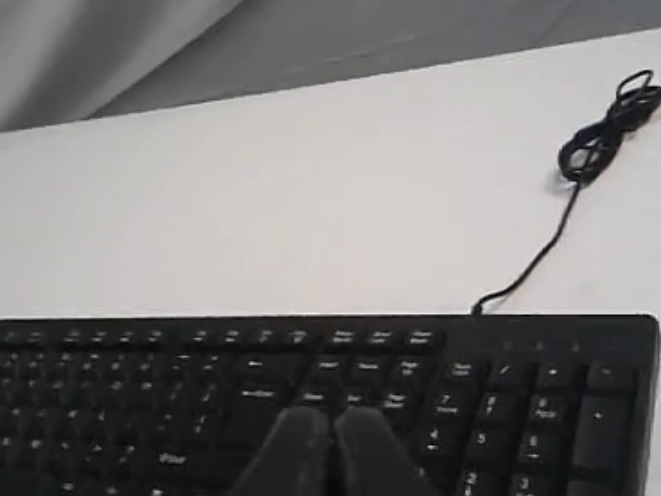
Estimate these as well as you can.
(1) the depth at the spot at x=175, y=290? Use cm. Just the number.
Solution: 53.9
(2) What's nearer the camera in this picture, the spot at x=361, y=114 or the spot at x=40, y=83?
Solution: spot at x=361, y=114
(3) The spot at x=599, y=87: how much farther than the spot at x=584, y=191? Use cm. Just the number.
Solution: 10.4
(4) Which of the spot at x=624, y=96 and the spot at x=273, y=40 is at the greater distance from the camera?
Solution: spot at x=273, y=40
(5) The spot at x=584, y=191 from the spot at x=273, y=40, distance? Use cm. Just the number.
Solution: 79.9
